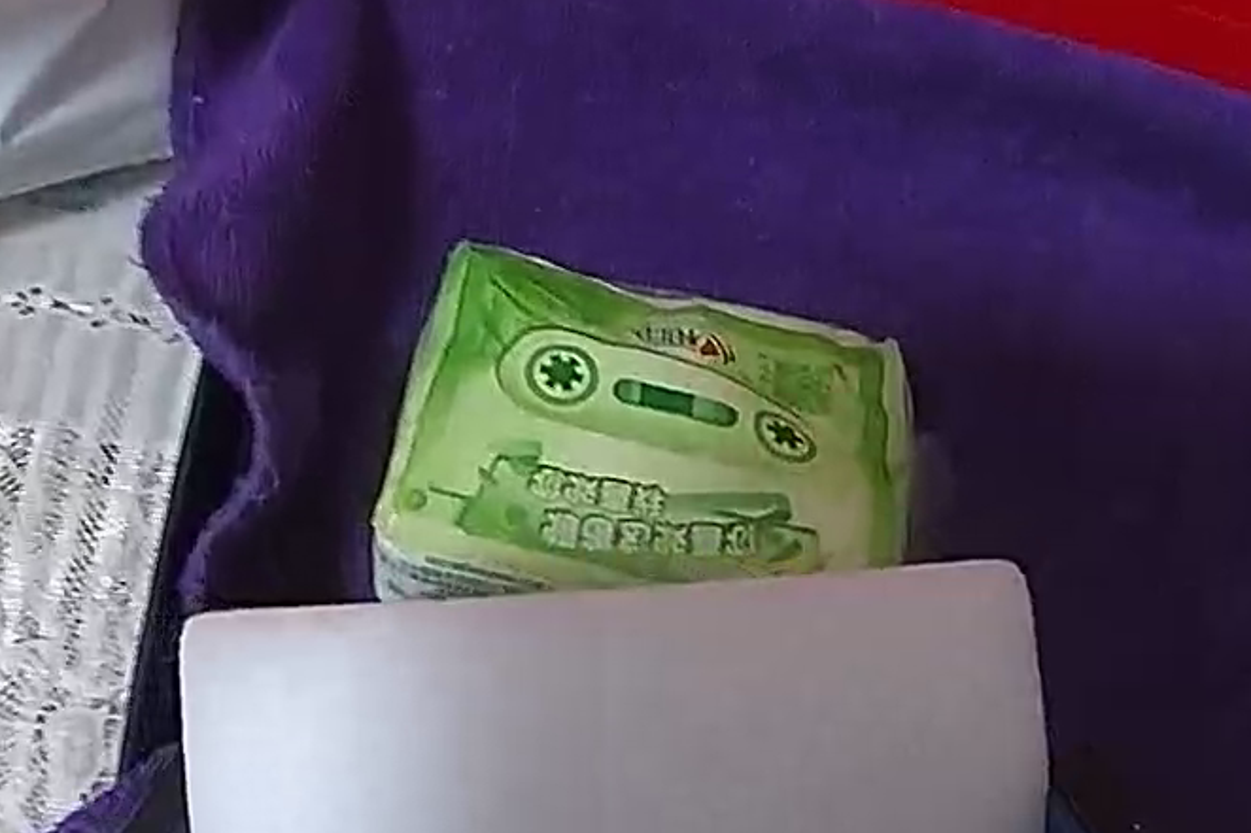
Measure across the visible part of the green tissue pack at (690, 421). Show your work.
Actual span: about 7.7 cm
Edges: (397, 421), (909, 421)
Span in pixels = 909 - 397 = 512 px
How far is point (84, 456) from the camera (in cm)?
18.1
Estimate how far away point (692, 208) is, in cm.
20.9
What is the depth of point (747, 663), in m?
0.10
